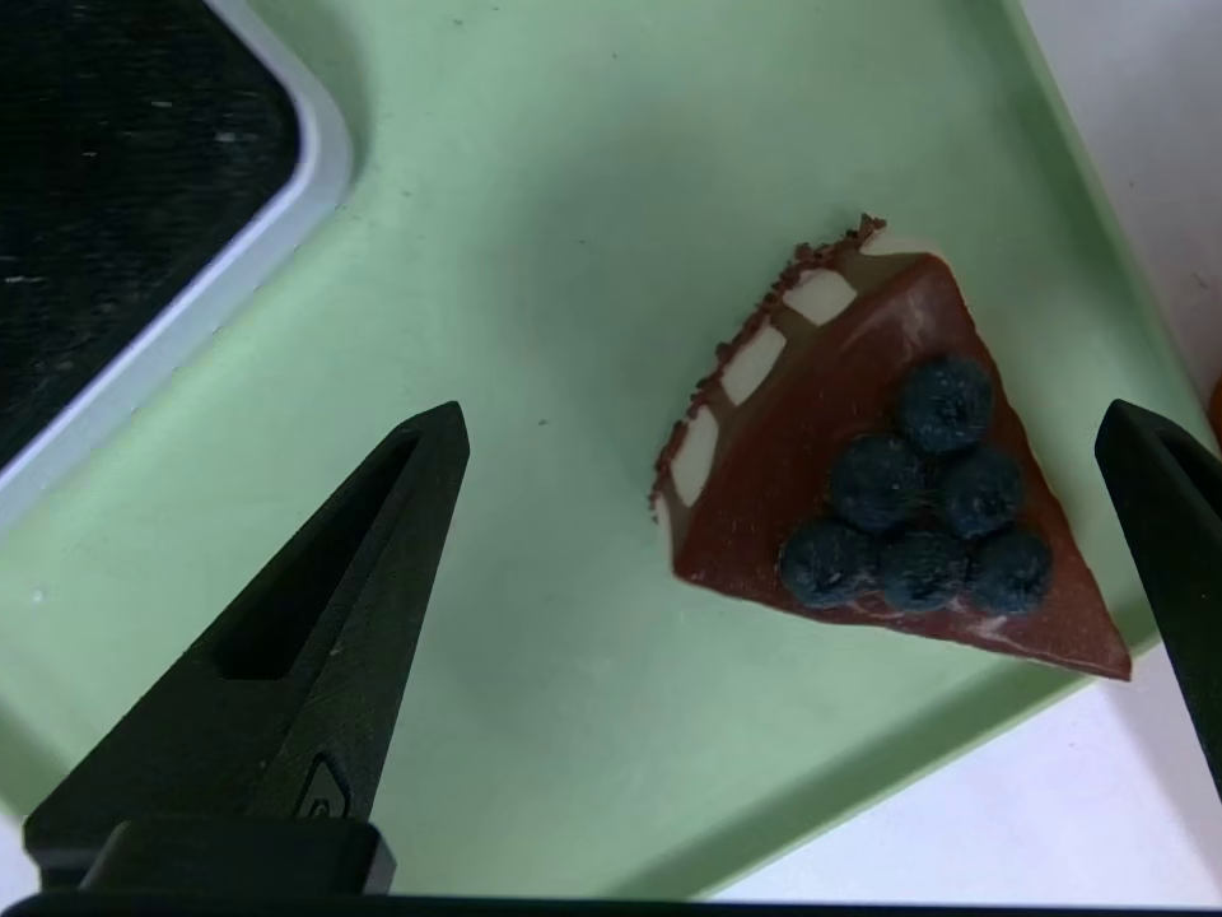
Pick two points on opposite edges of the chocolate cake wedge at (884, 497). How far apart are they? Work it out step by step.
Physical size ≈ 6.0 cm
Endpoints: (696, 585), (1024, 433)
Size in the image = √((1024 - 696)² + (585 - 433)²) = 362 px
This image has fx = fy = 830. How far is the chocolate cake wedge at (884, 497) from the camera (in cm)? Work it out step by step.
Distance from the camera = focal length × physical size / size in the image = 830 × 6.0 / 362 = 13.8 cm
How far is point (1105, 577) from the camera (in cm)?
19.2
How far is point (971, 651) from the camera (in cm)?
19.4
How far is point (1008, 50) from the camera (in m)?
0.158
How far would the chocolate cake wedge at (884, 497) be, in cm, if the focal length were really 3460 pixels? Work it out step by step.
Distance from the camera = focal length × physical size / size in the image = 3460 × 6.0 / 362 = 57.3 cm
